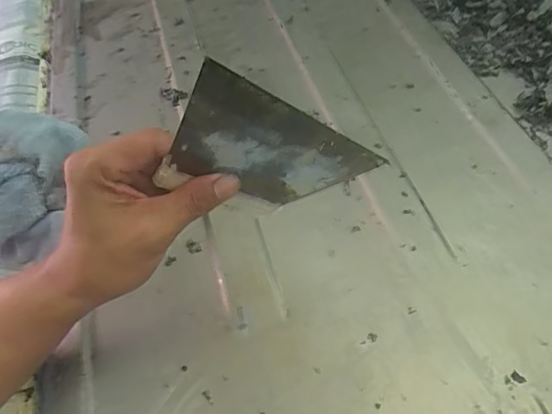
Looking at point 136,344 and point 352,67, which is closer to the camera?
point 136,344

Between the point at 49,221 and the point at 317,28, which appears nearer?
the point at 49,221

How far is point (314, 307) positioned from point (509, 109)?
334 millimetres

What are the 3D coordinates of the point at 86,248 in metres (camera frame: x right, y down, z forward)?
(-0.114, 0.025, 0.261)

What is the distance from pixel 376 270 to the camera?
1.226 feet

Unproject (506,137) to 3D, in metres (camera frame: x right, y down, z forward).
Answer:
(0.249, -0.075, 0.471)

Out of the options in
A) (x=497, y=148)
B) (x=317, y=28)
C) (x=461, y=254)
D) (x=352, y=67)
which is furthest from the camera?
(x=317, y=28)

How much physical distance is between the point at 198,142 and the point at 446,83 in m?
0.384

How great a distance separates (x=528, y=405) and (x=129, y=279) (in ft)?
0.952

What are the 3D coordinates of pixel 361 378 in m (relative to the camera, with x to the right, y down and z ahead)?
(0.064, 0.128, 0.325)

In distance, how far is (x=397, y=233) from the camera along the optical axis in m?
0.394

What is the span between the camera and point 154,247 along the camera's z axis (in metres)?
0.258

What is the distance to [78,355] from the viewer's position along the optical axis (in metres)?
0.345

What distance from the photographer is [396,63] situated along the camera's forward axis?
537 millimetres

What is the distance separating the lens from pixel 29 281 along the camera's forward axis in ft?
0.910

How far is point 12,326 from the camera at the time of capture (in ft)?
0.899

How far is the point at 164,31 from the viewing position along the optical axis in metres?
0.606

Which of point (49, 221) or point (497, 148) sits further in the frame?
point (497, 148)

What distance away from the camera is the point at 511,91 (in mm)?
509

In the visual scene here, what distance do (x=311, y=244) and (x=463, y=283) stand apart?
13.2 cm

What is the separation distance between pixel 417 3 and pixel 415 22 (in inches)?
1.76

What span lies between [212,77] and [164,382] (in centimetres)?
23.6

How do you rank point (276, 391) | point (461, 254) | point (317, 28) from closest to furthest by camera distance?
point (276, 391), point (461, 254), point (317, 28)
